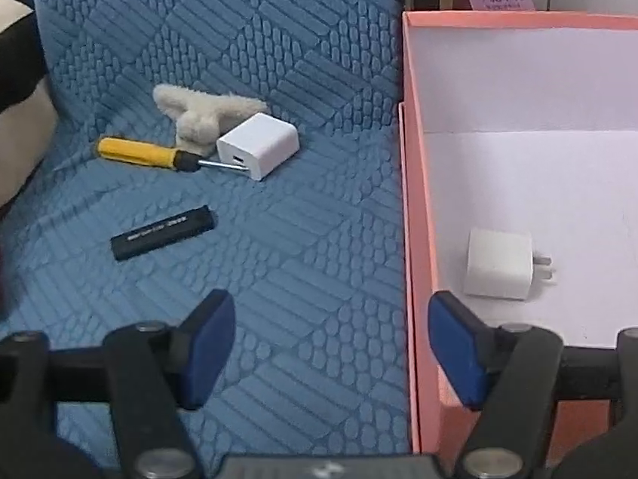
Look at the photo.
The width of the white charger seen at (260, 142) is 2.3 in.
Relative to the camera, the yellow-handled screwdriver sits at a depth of 19.2 in.
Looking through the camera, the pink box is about 18.0 in away.
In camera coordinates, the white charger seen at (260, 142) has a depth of 18.3 in.
